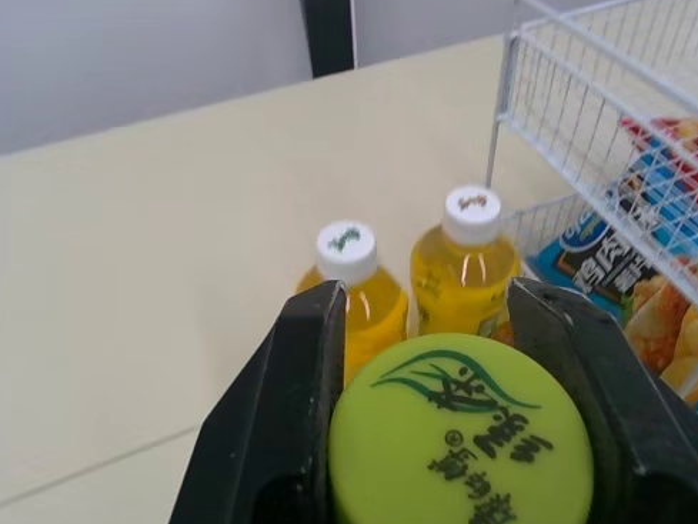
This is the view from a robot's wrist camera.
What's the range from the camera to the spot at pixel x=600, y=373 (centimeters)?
6.7 cm.
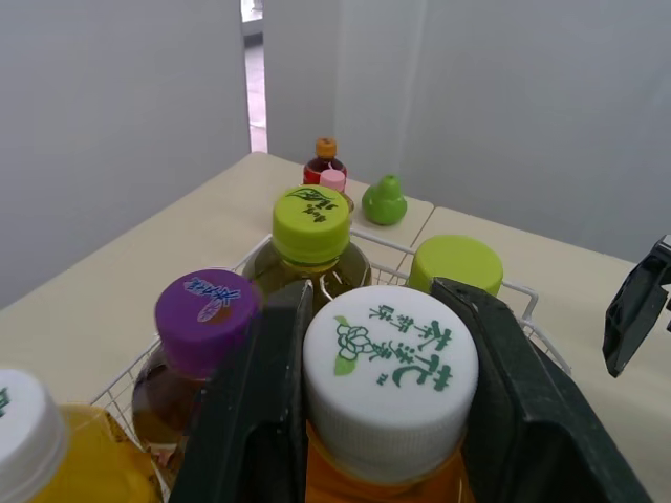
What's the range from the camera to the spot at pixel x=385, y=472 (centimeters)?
6.6 cm.
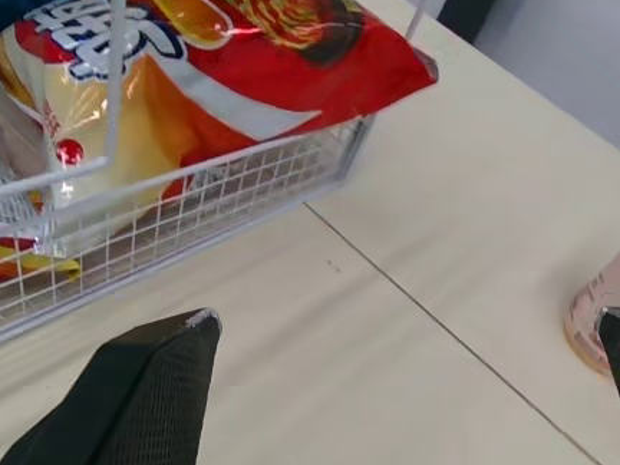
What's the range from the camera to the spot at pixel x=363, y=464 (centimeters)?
24.8 cm.
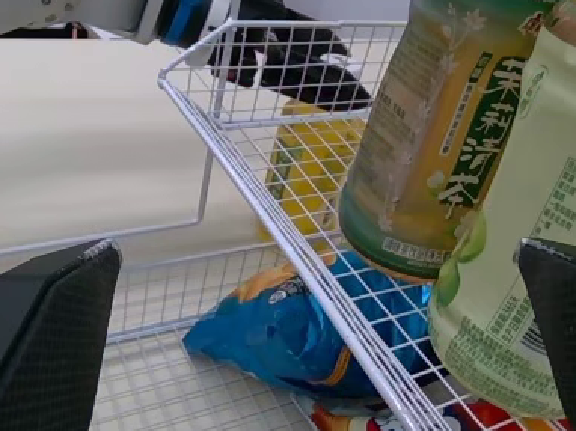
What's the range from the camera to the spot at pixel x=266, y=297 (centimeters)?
27.6 cm.
